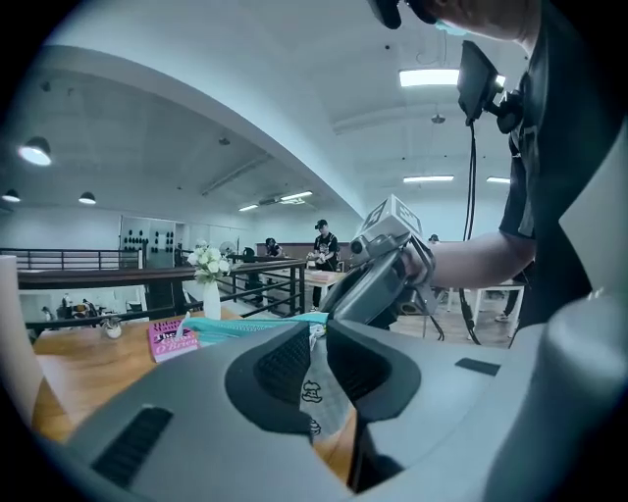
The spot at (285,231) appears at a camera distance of 5.75m.
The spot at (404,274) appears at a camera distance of 0.15m.
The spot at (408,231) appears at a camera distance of 0.16m.
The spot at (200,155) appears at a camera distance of 2.70m.
